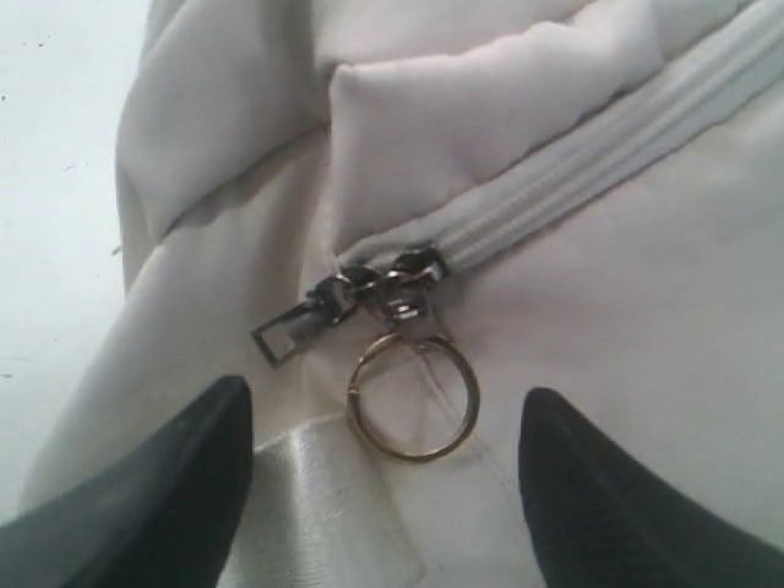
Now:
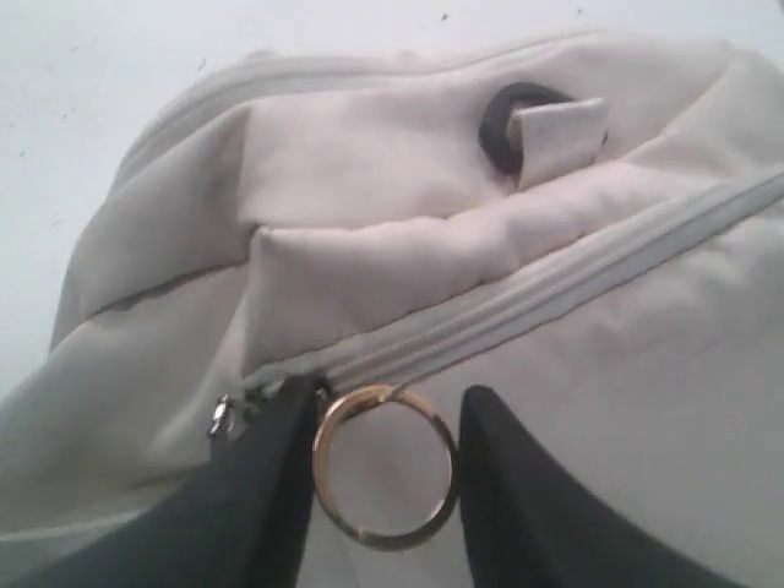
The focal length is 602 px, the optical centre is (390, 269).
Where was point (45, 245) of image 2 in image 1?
[49, 198]
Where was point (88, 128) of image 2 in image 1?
[64, 52]
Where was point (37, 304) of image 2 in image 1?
[58, 268]
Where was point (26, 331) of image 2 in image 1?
[53, 301]
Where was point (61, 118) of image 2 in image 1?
[29, 46]
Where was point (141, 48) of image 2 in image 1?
out of view
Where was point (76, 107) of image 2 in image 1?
[43, 30]
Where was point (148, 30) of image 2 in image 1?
out of view
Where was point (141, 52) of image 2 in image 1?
out of view
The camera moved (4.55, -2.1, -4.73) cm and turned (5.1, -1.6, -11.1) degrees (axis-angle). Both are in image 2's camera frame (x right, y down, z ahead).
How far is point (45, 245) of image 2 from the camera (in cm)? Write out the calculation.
In image 1: (49, 198)
Lens distortion: small
Without the rotation = (49, 198) rotated by (-5.1, 1.6, 11.1) degrees = (89, 191)
Parallax in y = 191 - 245 = -54 px
Pixels from centre = 191 - 269 = -78 px
Depth = (focal length * move down - pixels from centre * move ahead) / parallax = (602 * (-2.1) - (-78) * (-4.73)) / (-54) = (-1264.2 - 368.94) / (-54) = -1633.14 / (-54) = 30.2 cm
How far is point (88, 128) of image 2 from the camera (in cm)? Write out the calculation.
In image 1: (64, 52)
Lens distortion: small
Without the rotation = (64, 52) rotated by (-5.1, 1.6, 11.1) degrees = (135, 59)
Parallax in y = 59 - 128 = -69 px
Pixels from centre = 59 - 269 = -210 px
Depth = (focal length * move down - pixels from centre * move ahead) / parallax = (602 * (-2.1) - (-210) * (-4.73)) / (-69) = (-1264.2 - 993.3) / (-69) = -2257.5 / (-69) = 32.7 cm
